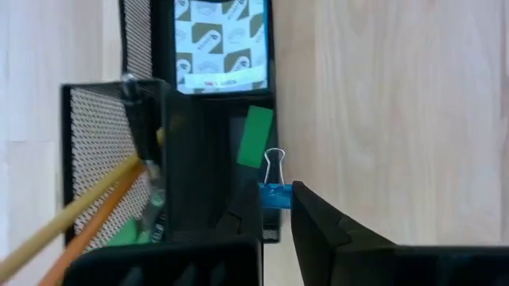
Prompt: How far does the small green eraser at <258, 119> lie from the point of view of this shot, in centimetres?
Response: About 20.3 centimetres

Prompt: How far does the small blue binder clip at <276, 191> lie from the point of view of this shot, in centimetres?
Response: About 10.0 centimetres

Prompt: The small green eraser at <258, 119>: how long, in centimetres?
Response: About 4.7 centimetres

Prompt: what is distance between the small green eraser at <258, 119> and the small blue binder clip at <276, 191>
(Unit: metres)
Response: About 0.110 metres

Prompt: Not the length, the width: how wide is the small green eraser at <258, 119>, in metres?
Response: About 0.018 metres

